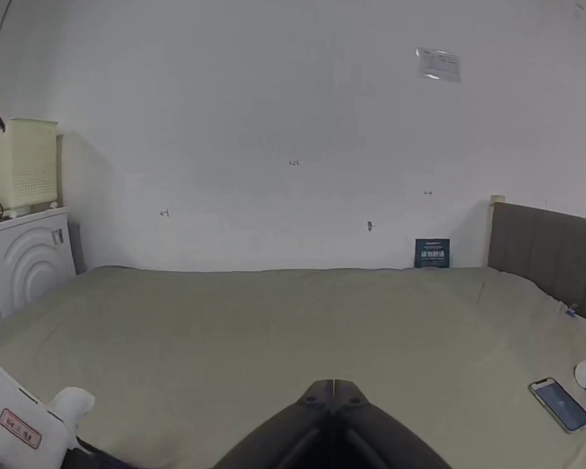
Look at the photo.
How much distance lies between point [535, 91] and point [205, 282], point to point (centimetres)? 190.4 centimetres.
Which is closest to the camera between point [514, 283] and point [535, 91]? Point [514, 283].
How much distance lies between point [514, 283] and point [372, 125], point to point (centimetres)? 87.0 centimetres.
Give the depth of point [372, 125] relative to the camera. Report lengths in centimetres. 117.2 centimetres.
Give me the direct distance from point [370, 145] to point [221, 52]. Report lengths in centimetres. 83.7 centimetres.
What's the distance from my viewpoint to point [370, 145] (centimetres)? 118.8 centimetres.
